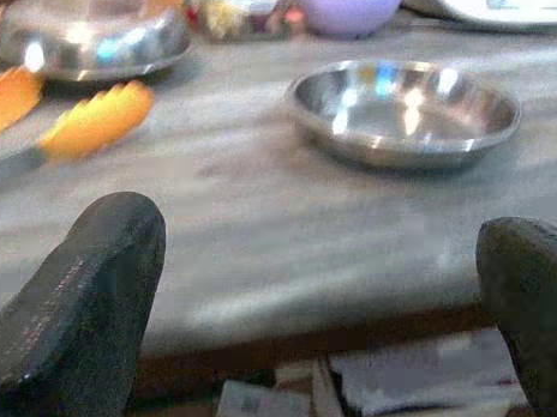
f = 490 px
Question: Check: pixel column 391, row 257 nearer than 50 centimetres to camera? Answer yes or no.
Answer: yes

Question: Check: pixel column 288, row 133 nearer than 59 centimetres to camera? Answer yes or no.
Answer: yes

Question: Check: pixel column 311, row 298 nearer than 10 centimetres to camera? Answer yes or no.
Answer: no

Question: Check: pixel column 129, row 295 nearer than 4.7 centimetres to camera? Answer yes or no.
Answer: no

Question: Check: pixel column 175, row 137 nearer than 20 centimetres to camera? Answer yes or no.
Answer: no

Question: Check: pixel column 154, row 77 nearer than 80 centimetres to camera? Answer yes or no.
Answer: yes

Question: From where this photo was taken, how far away is pixel column 257, row 324?
Answer: approximately 21.9 centimetres

